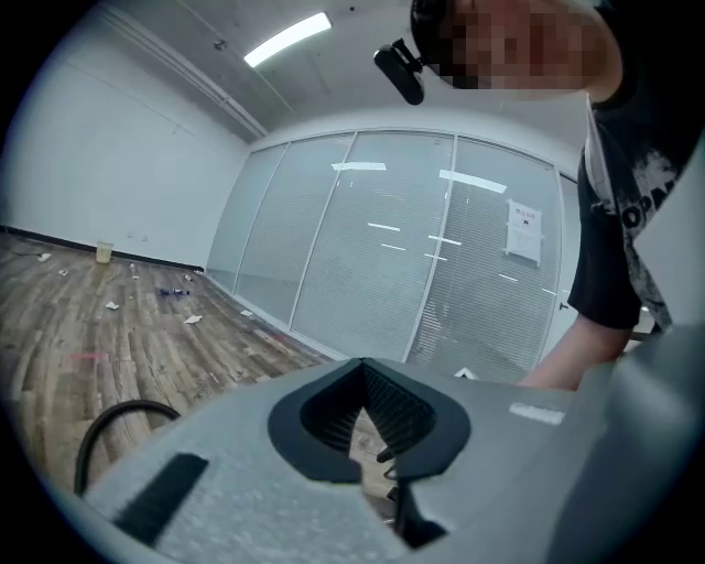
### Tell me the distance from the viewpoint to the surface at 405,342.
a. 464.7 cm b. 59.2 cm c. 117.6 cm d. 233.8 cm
c. 117.6 cm

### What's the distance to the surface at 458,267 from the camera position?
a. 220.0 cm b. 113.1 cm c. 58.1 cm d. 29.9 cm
b. 113.1 cm

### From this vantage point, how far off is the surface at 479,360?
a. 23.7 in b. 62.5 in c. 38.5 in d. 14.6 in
c. 38.5 in

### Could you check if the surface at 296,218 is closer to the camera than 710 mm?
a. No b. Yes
a. No

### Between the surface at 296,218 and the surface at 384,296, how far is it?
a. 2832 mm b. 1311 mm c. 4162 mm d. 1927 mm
b. 1311 mm

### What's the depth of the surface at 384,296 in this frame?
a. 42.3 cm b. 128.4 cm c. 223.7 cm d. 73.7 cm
b. 128.4 cm

